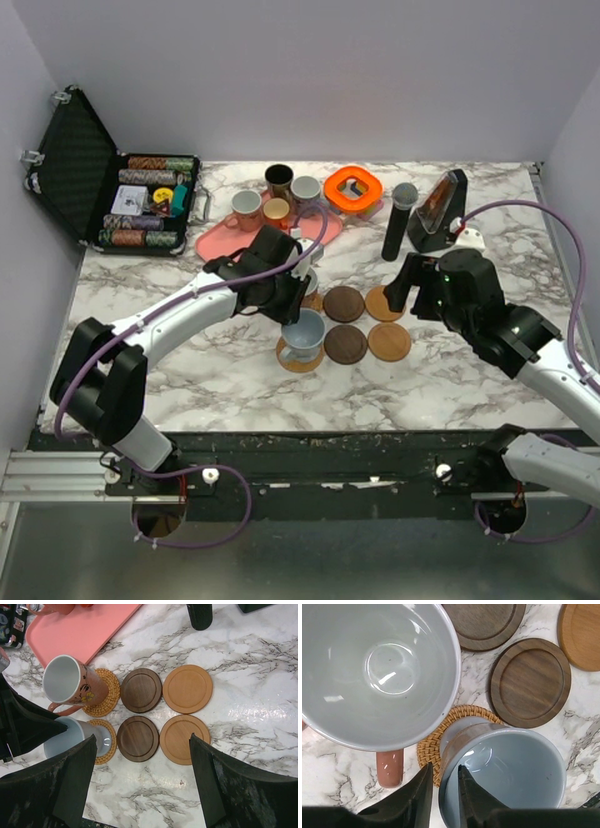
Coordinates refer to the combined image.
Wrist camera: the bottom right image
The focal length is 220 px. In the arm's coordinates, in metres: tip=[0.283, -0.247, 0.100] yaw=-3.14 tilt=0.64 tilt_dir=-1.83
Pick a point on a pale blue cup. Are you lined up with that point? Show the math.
Pale blue cup: pixel (510, 774)
Spot straight below the gripper: (445, 769)
Gap right in the picture ≈ 0.058 m
Gap up in the picture ≈ -0.017 m
Picture right, in the arm's axes = (cos(yaw), sin(yaw)) = (cos(-3.14), sin(-3.14)) = (-1.000, -0.002)
Picture up, in the arm's axes = (-sin(yaw), cos(yaw)) = (0.002, -1.000)
Move = gap right × picture right + gap up × picture up = 0.058 × (-1.000, -0.002) + (-0.017) × (0.002, -1.000) = (-0.058, 0.017) m
Goal = tip + move = (0.283, -0.247) + (-0.058, 0.017) = (0.225, -0.230) m
Distance to move = √((-0.058)² + 0.017²) = 0.060 m
Lined up (within 0.02 m)? 0.060 ≥ 0.02, so no
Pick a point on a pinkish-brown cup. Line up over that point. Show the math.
Pinkish-brown cup: pixel (364, 672)
Spot straight below the gripper: (445, 769)
Gap right in the picture ≈ -0.058 m
Gap up in the picture ≈ 0.066 m
Picture right, in the arm's axes = (cos(yaw), sin(yaw)) = (cos(-3.14), sin(-3.14)) = (-1.000, -0.002)
Picture up, in the arm's axes = (-sin(yaw), cos(yaw)) = (0.002, -1.000)
Move = gap right × picture right + gap up × picture up = -0.058 × (-1.000, -0.002) + 0.066 × (0.002, -1.000) = (0.058, -0.066) m
Goal = tip + move = (0.283, -0.247) + (0.058, -0.066) = (0.341, -0.313) m
Distance to move = √(0.058² + (-0.066)²) = 0.088 m
Lined up before the move (within 0.02 m)? 0.088 ≥ 0.02, so no
